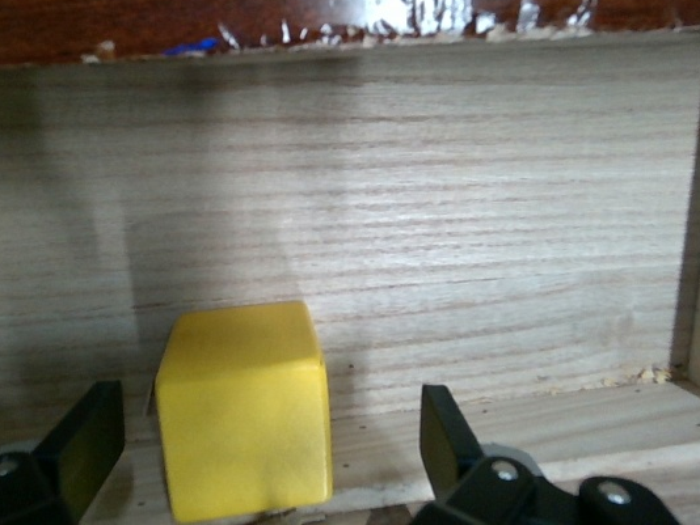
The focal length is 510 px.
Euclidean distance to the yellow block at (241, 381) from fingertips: 0.024 m.
